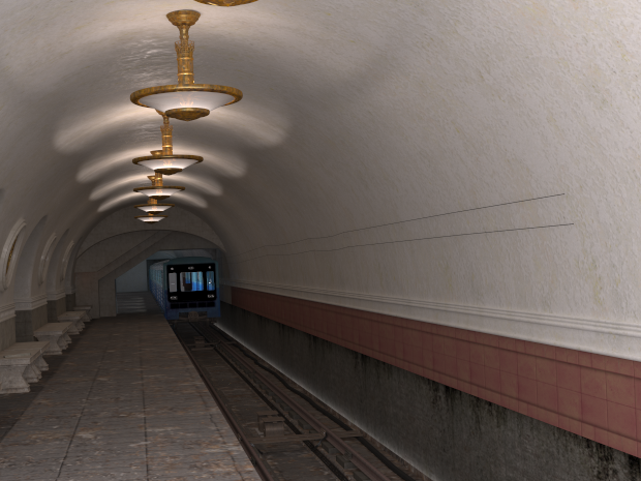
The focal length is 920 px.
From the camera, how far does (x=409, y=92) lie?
8.38 meters

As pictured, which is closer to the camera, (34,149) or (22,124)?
(22,124)

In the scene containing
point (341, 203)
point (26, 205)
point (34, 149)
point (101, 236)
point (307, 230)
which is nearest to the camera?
point (34, 149)

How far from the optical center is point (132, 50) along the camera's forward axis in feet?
30.3

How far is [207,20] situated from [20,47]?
179 cm

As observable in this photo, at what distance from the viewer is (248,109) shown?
40.5ft

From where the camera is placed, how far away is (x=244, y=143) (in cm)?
1497

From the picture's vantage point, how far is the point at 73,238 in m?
26.7

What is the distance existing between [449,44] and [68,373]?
34.7 ft

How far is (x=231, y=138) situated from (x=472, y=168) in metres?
7.23

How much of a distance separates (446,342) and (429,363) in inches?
27.1

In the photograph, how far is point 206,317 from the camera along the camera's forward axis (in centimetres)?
3665

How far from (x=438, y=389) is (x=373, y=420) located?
10.7 ft

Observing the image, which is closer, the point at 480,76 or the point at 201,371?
the point at 480,76

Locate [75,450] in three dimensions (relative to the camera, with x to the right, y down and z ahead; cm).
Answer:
(-238, 205, 878)

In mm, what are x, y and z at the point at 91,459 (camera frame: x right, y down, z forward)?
(-2115, 2024, 8328)

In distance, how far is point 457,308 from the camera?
985 centimetres

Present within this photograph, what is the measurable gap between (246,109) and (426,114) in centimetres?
440

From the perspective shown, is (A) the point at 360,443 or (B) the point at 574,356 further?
(A) the point at 360,443

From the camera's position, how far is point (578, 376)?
7269mm

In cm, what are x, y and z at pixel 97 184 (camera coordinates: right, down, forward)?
(-499, -125, 2031)

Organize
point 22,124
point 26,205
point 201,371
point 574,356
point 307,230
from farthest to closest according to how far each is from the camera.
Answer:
1. point 201,371
2. point 307,230
3. point 26,205
4. point 22,124
5. point 574,356

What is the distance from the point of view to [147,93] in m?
7.81
